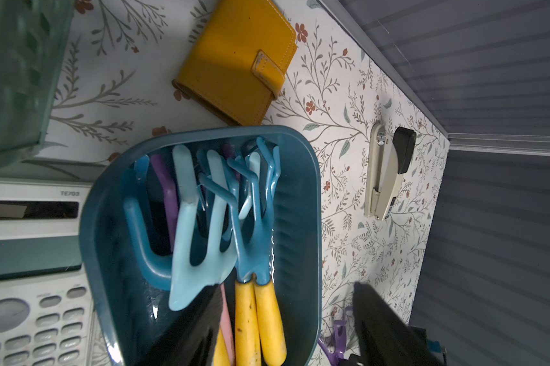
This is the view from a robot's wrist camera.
Point to any storage box, then give the depth in mm. Answer: (310, 214), 211 millimetres
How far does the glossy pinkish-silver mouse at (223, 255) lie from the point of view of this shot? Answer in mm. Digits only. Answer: glossy pinkish-silver mouse not visible
